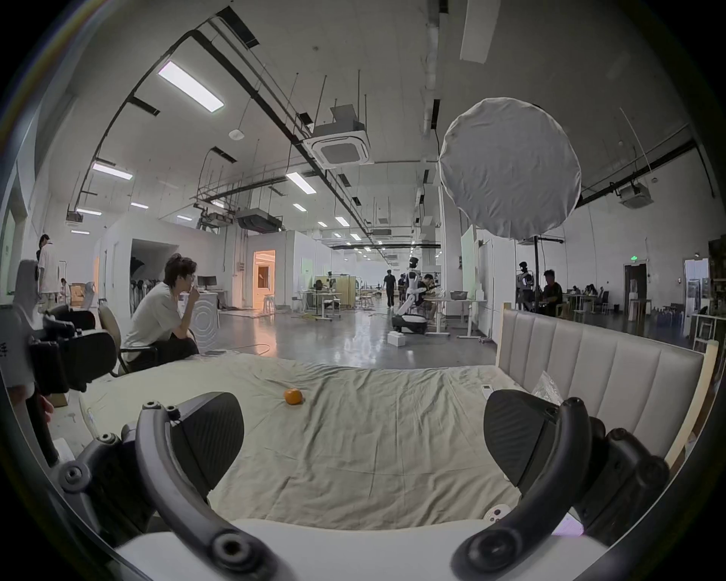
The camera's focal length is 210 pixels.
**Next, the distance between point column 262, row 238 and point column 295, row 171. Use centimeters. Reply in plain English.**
Measured point to point, point column 262, row 238 and point column 295, row 171 are 409 centimeters apart.

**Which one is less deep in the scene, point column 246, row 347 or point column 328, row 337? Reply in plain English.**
Looking at point column 246, row 347 and point column 328, row 337, the camera sits closer to point column 246, row 347.

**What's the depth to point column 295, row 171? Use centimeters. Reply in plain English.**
The distance from the camera to point column 295, row 171 is 408 centimeters.

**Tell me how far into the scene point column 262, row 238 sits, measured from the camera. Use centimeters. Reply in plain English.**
Seen from the camera, point column 262, row 238 lies at a depth of 740 centimeters.

